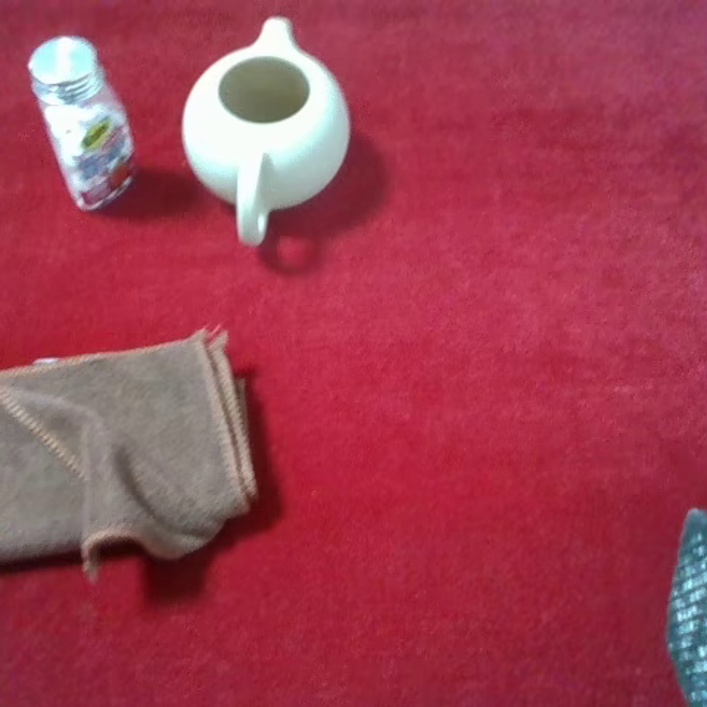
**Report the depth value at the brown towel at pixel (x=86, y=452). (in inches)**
Approximately 15 in.

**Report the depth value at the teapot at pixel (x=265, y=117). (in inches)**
Approximately 19 in.

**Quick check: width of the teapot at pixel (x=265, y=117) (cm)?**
I'd put it at 9 cm.

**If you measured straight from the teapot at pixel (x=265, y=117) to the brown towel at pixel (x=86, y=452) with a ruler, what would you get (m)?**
They're about 0.22 m apart.

